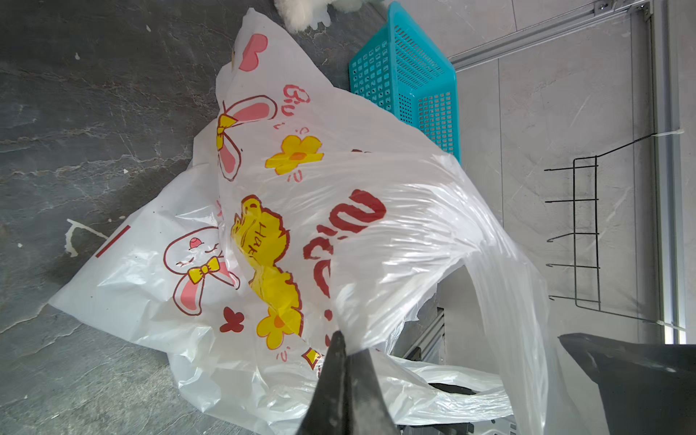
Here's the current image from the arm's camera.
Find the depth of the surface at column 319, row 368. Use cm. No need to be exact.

18

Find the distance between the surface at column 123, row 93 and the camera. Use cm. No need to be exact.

19

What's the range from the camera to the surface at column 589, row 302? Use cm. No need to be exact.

61

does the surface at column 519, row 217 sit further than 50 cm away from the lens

yes

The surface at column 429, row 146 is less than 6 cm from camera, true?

no

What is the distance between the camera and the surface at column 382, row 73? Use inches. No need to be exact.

14

